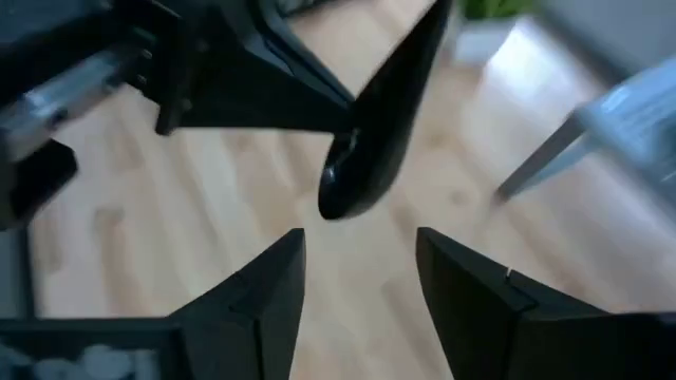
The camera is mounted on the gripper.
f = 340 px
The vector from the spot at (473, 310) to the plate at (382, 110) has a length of 74 mm.
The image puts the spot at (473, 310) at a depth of 74 mm.
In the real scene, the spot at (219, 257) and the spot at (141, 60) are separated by 291 mm, point to point.
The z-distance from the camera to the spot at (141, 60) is 108 mm.
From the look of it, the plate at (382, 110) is 122 mm from the camera.
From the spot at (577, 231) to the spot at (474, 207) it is 107 mm.
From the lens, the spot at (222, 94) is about 135 mm away.
